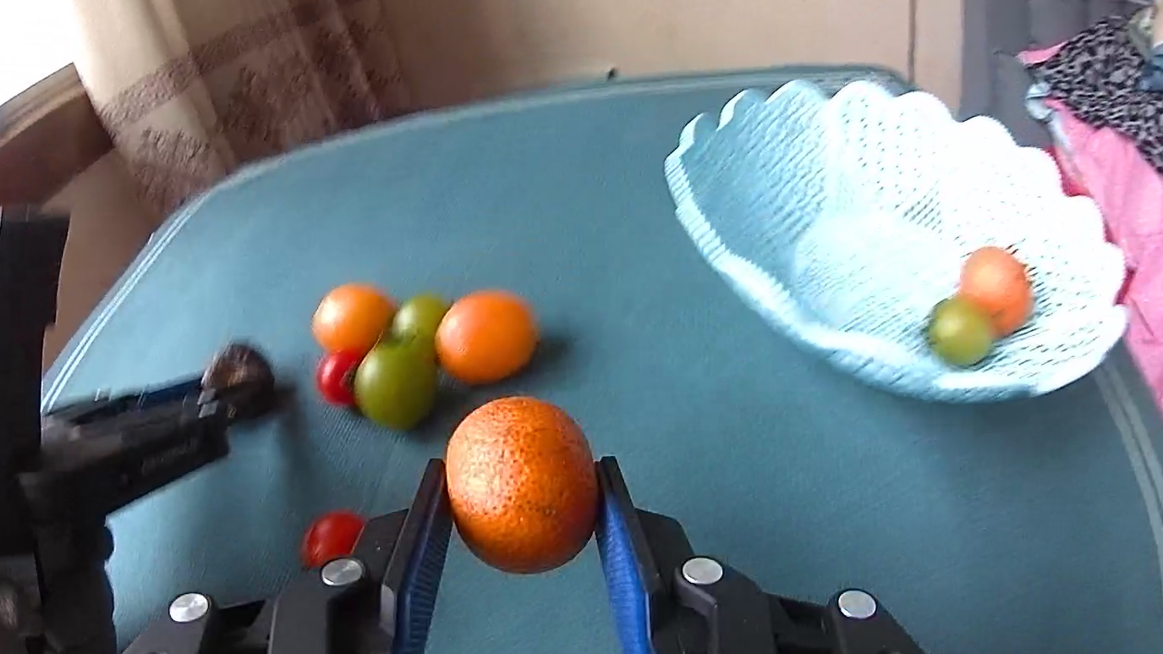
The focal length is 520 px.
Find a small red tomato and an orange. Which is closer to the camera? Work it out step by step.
Small red tomato: at (333, 537), depth ≈ 16.4 cm
Orange: at (521, 485), depth ≈ 10.1 cm
Depths: 10.1 < 16.4
Closer: orange
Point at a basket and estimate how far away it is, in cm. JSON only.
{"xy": [773, 222], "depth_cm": 23.5}
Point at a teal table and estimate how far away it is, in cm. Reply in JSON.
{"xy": [824, 544], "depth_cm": 13.8}
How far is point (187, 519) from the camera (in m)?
0.205
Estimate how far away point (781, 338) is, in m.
0.203
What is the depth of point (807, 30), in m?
1.081
